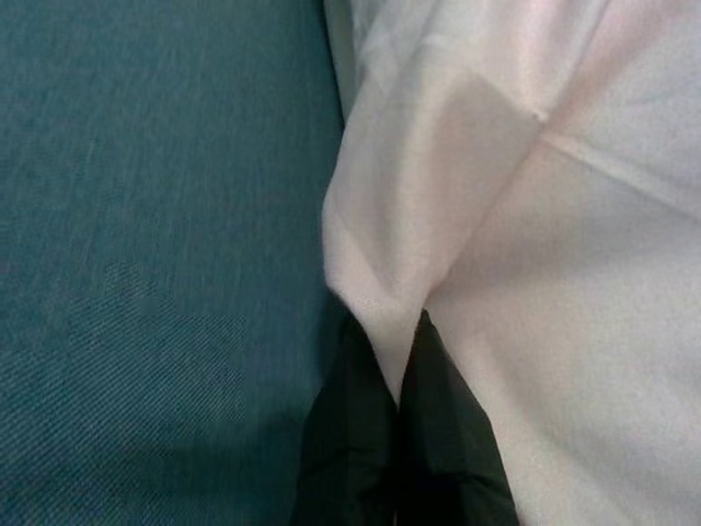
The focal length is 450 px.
point x=193, y=378 ↔ the teal headboard @ x=154, y=219 distance: 5.1 cm.
the teal headboard @ x=154, y=219 observed depth: 14.2 cm.
point x=54, y=441/point x=441, y=472 farther from lens: Point x=54, y=441.
depth gap point x=187, y=130 vs point x=193, y=378: 3.8 cm.
